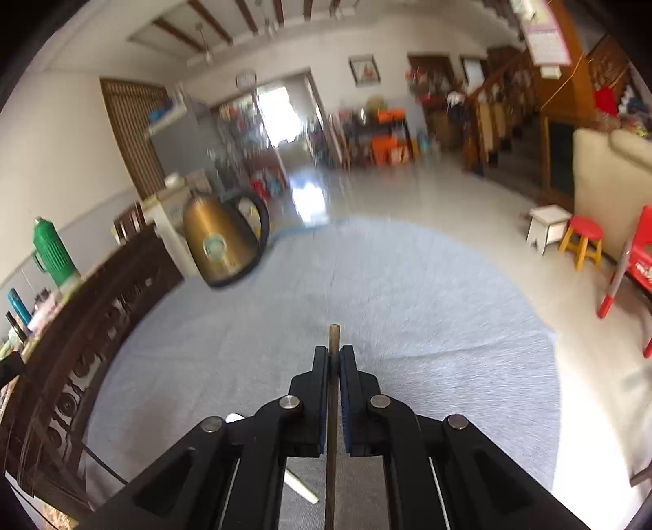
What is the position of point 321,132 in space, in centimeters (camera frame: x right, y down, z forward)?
(-15.8, -280.8, 390.8)

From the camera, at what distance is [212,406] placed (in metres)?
0.292

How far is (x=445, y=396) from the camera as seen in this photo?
222 mm

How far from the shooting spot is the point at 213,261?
1.676ft

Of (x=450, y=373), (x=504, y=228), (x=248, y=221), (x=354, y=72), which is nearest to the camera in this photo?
(x=450, y=373)

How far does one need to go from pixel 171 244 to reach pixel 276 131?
3381mm

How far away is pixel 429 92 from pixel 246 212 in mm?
4746

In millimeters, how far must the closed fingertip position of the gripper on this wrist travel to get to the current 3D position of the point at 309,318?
256

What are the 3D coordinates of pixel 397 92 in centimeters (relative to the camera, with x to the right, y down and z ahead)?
(119.6, -345.5, 331.7)

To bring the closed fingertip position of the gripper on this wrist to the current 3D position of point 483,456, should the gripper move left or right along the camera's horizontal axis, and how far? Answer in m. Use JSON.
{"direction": "right", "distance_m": 0.042}

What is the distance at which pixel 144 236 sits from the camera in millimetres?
716

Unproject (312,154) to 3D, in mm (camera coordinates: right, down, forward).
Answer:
(-332, -2436, 4132)

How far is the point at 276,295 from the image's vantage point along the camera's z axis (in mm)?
461

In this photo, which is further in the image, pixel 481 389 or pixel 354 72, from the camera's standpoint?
pixel 354 72

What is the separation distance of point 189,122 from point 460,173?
3.218m

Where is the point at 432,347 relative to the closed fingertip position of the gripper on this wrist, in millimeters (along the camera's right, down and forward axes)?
(121, 36, 146)

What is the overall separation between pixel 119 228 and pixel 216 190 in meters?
1.425

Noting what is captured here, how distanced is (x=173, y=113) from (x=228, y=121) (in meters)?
1.748

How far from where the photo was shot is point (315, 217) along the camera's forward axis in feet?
7.980

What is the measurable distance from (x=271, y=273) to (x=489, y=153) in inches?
116.77

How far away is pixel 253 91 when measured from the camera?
10.189 feet

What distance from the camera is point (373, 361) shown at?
0.947 ft

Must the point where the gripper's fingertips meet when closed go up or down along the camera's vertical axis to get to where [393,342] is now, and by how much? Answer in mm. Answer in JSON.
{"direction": "down", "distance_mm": 33}

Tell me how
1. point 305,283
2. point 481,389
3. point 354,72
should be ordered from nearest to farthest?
point 481,389, point 305,283, point 354,72

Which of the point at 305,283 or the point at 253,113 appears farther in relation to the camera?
the point at 253,113

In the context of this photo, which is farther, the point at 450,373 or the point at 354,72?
the point at 354,72

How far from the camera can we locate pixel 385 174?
3148mm
